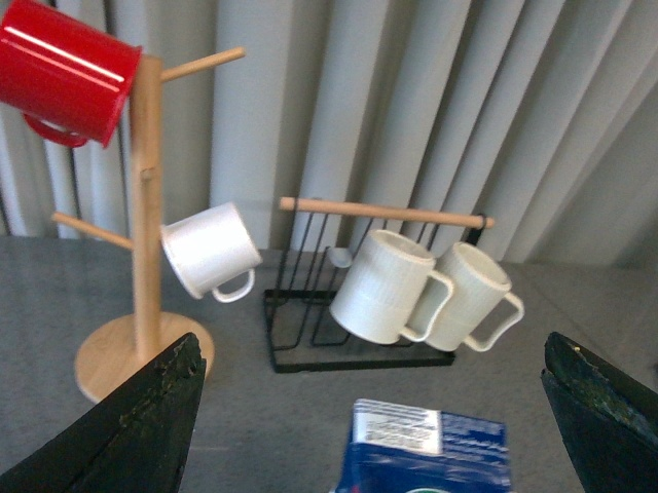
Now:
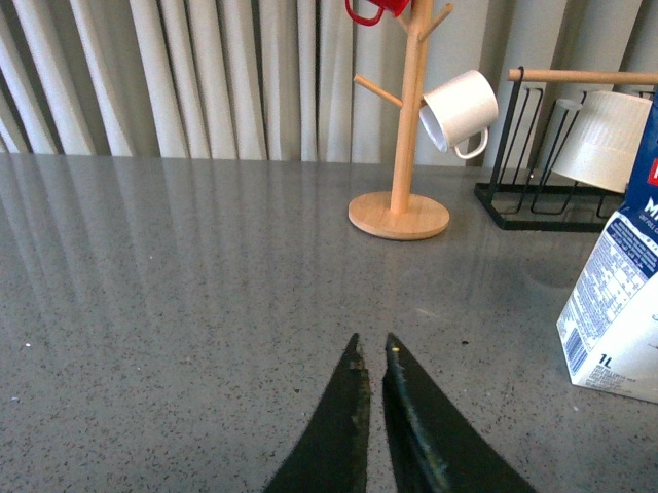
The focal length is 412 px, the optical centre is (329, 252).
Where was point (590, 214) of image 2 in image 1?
hidden
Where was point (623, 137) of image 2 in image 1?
[394, 294]
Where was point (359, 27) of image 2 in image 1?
hidden
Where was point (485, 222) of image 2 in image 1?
[260, 359]
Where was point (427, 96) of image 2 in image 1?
[166, 236]
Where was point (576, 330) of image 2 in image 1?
out of view
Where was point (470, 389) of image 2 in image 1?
out of view
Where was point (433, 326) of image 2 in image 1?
out of view
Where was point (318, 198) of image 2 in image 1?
[49, 320]
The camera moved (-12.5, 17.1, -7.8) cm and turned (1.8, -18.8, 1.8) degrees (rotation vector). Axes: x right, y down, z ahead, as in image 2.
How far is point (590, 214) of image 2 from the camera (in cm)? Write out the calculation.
In image 1: hidden, so can't triangulate
Depth by eye: about 54.3 cm
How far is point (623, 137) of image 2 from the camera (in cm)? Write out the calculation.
In image 1: (394, 294)
Lens distortion: small
Corrected for the turn = (394, 294) rotated by (-1.8, 18.8, -1.8) degrees = (548, 308)
Parallax in y = 308 - 137 = 171 px
Pixels from centre = 308 - 252 = 56 px
Depth = (focal length * move down - pixels from centre * move ahead) / parallax = (412 * 17.1 - 56 * (-7.8)) / 171 = (7045.2 - (-436.8)) / 171 = 7482 / 171 = 43.8 cm
